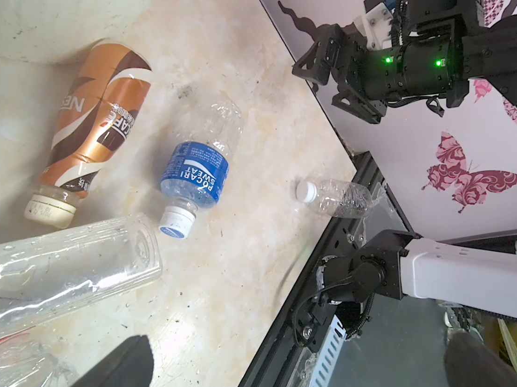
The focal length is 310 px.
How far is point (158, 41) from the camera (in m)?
0.398
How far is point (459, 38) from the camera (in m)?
0.313
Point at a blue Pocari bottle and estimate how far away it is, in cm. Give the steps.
Pixel: (196, 170)
Edge pixels: (170, 158), (226, 176)
Size in pixels = sqrt((226 - 170)**2 + (176 - 158)**2) = 59 px
Actual size ~ 6.0 cm
Depth = focal length * actual size / size in pixels = 310 * 6.0 / 59 = 31.5 cm
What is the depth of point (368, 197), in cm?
66.0
